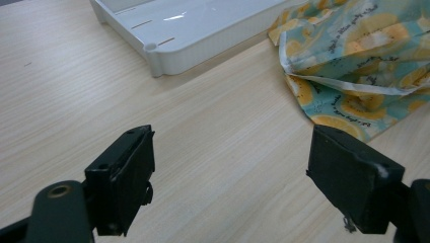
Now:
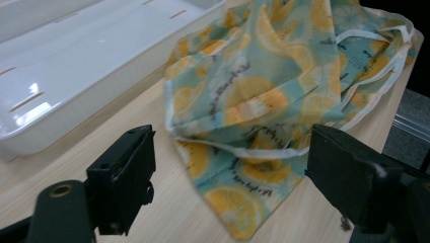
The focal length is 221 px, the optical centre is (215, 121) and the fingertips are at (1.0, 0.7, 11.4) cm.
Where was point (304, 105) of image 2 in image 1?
[422, 41]
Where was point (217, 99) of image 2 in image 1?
[338, 37]
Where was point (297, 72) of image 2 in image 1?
[418, 15]
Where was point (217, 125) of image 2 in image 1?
[336, 55]
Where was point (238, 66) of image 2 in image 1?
[364, 9]
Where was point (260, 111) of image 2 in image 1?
[382, 41]
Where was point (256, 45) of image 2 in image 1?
out of view
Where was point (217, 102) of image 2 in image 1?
[338, 39]
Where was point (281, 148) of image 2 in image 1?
[386, 86]
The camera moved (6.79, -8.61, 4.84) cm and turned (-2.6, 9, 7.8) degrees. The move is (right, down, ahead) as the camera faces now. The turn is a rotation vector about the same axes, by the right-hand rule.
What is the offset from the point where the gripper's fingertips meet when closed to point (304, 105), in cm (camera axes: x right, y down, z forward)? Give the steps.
Same point in image 1: (422, 41)
Lens distortion: small
Corrected for the turn = (422, 41) rotated by (2.6, -9, -7.8) degrees = (356, 17)
Shift in y = 17 - 105 = -88 px
Pixels from centre = 17 - 121 = -104 px
Depth = (focal length × move down - pixels from centre × move ahead) / shift = (221 × (-8.61) - (-104) × 4.84) / (-88) = (-1902.81 - (-503.36)) / (-88) = -1399.45 / (-88) = 15.9 cm
Right of the camera = (x - centre x) × depth / focal length = (304 - 215) × 15.9 / 221 = 6.4 cm
Down from the camera = (y - centre y) × depth / focal length = (105 - 121) × 15.9 / 221 = -1.2 cm
From the fingertips = (right, down, depth) - fingertips = (6.4, -1.2, 15.9) - (1.0, 0.7, 11.4) = (5.4, -1.9, 4.5) cm
Is that point where the fingertips would close? no
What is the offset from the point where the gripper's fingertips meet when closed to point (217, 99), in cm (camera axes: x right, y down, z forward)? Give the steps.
Same point in image 1: (338, 37)
Lens distortion: small
Corrected for the turn = (338, 37) rotated by (2.6, -9, -7.8) degrees = (286, 18)
Shift in y = 18 - 99 = -81 px
Pixels from centre = 18 - 121 = -103 px
Depth = (focal length × move down - pixels from centre × move ahead) / shift = (221 × (-8.61) - (-103) × 4.84) / (-81) = (-1902.81 - (-498.52)) / (-81) = -1404.29 / (-81) = 17.3 cm
Right of the camera = (x - centre x) × depth / focal length = (217 - 215) × 17.3 / 221 = 0.2 cm
Down from the camera = (y - centre y) × depth / focal length = (99 - 121) × 17.3 / 221 = -1.7 cm
From the fingertips = (right, down, depth) - fingertips = (0.2, -1.7, 17.3) - (1.0, 0.7, 11.4) = (-0.8, -2.4, 5.9) cm
Is that point where the fingertips would close? no
